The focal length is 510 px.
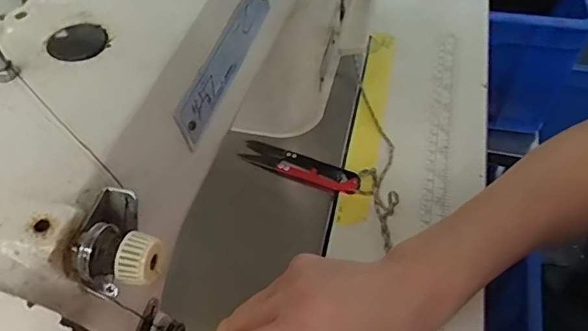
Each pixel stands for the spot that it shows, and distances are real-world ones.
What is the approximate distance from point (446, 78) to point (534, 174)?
19.4 cm

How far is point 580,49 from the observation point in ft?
2.211

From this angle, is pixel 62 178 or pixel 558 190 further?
pixel 558 190

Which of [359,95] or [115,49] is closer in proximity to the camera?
[115,49]

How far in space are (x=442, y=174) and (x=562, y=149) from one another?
0.336 feet

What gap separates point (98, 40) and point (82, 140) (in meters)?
0.047

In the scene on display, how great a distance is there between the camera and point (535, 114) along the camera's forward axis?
82.8cm

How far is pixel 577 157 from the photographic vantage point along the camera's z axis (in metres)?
0.328

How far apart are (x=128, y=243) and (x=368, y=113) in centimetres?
35.7

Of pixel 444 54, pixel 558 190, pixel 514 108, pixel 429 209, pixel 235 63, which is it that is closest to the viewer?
pixel 235 63

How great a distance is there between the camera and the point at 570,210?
318mm

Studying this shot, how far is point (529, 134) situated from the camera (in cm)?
79.2

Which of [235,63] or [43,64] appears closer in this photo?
[43,64]

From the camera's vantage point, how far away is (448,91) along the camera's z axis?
1.610 feet

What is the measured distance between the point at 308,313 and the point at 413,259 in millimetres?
80

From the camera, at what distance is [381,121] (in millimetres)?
462

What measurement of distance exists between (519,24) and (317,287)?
1.725ft

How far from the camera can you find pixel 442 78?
0.501m

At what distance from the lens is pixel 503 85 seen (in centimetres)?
75.8

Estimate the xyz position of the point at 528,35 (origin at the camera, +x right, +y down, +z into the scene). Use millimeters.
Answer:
(303, -168, 660)

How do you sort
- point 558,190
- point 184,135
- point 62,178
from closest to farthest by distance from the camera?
point 62,178
point 184,135
point 558,190

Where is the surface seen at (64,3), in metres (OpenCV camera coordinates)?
(-0.090, -0.064, 0.202)

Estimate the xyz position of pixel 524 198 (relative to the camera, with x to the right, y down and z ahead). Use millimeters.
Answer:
(146, 21, 325)
